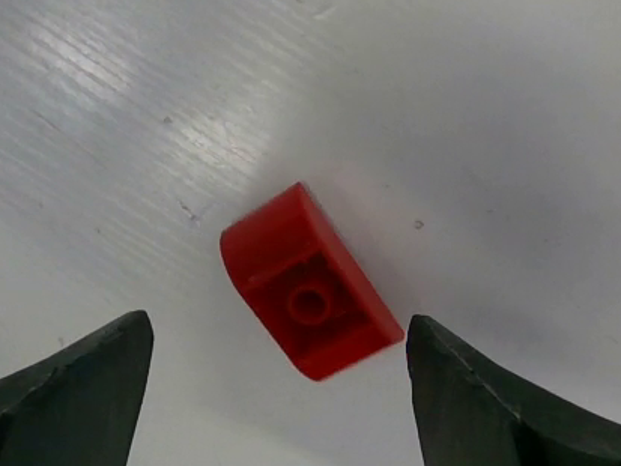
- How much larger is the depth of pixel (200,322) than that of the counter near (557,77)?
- approx. 0.040 m
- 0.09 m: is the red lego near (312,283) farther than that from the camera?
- yes
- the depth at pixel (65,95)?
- approx. 0.187 m
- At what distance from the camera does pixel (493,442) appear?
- approx. 0.081 m
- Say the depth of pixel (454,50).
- approx. 0.170 m
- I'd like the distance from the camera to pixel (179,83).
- approx. 0.182 m
